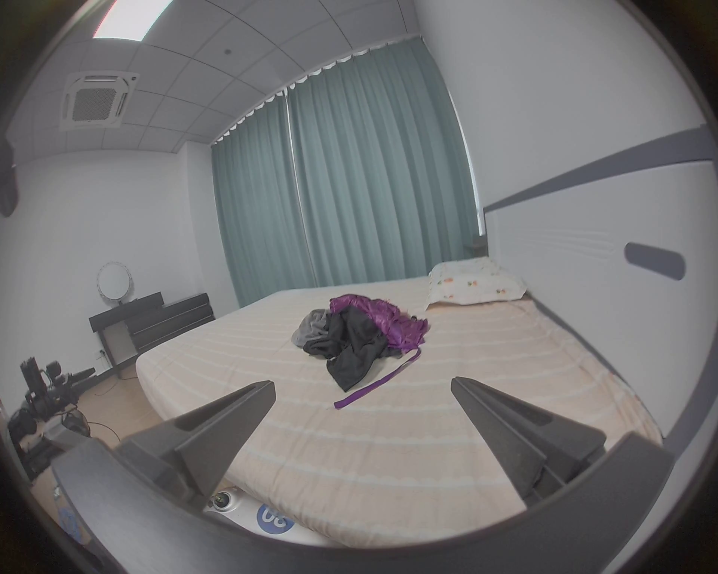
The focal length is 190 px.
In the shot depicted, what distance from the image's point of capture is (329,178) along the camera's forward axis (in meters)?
1.797

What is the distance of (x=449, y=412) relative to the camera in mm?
313

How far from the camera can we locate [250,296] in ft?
8.844

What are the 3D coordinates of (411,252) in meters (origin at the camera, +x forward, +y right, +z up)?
(1.740, 0.486, 0.318)

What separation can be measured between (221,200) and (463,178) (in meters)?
3.196

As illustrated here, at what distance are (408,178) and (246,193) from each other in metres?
2.058

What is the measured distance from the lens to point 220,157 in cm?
223.9

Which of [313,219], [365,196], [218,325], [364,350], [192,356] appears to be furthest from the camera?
[313,219]

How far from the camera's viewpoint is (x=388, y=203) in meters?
1.680

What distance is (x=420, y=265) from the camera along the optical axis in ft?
5.723

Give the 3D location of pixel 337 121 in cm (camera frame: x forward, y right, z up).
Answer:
(159.4, -21.8, 169.0)

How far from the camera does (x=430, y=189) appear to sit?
1.534 m

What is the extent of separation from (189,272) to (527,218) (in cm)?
359.6

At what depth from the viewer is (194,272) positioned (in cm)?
231.9

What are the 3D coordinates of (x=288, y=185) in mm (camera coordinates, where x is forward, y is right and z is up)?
(1970, -788, 1151)

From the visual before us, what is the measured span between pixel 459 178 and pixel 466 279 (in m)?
1.152

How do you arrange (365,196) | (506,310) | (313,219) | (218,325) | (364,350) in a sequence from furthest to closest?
(313,219)
(365,196)
(218,325)
(506,310)
(364,350)

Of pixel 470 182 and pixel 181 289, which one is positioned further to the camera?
pixel 181 289

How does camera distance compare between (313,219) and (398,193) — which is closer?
(398,193)

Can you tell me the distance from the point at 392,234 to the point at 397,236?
5.1 centimetres

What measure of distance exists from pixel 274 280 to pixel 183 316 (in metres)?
1.389

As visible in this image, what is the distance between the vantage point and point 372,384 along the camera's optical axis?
0.441 m

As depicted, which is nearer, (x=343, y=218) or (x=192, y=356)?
(x=192, y=356)
